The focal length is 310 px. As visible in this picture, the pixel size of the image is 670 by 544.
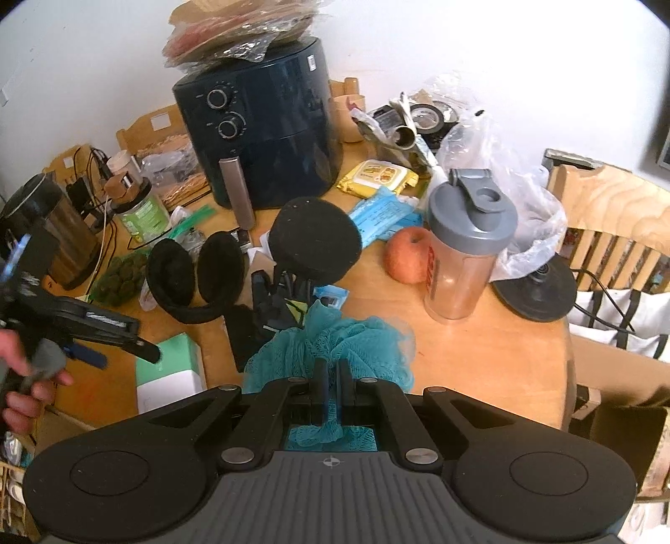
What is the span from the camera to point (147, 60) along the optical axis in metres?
0.606

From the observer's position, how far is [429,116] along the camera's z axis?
44.7 cm

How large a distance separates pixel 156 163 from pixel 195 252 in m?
0.321

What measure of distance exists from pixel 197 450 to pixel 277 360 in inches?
4.10

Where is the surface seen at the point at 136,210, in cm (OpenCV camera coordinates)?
(-36.3, -14.9, 49.5)

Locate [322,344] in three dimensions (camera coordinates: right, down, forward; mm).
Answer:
(-4, 27, 157)

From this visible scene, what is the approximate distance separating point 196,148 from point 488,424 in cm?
55.4

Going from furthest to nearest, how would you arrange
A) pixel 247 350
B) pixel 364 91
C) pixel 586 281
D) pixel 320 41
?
pixel 364 91, pixel 586 281, pixel 320 41, pixel 247 350

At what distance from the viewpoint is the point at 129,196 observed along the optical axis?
0.469 metres

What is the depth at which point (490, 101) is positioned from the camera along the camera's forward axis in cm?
59.7

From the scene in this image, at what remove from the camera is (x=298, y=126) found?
0.426 m

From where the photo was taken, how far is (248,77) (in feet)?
1.135

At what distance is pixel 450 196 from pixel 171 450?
27.6cm

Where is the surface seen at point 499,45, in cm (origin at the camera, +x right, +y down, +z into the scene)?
(38.4, -55.8, 47.2)

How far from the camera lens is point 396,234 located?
402 mm

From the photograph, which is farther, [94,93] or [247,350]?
[94,93]

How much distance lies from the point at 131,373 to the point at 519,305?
0.562 meters

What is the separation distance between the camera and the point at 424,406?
0.304ft

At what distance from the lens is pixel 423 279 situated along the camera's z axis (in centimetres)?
39.9

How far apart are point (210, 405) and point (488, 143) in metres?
0.465

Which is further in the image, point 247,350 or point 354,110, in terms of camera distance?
point 354,110

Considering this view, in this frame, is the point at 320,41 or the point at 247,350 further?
the point at 320,41

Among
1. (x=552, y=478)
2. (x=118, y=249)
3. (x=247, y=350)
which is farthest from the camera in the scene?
(x=118, y=249)
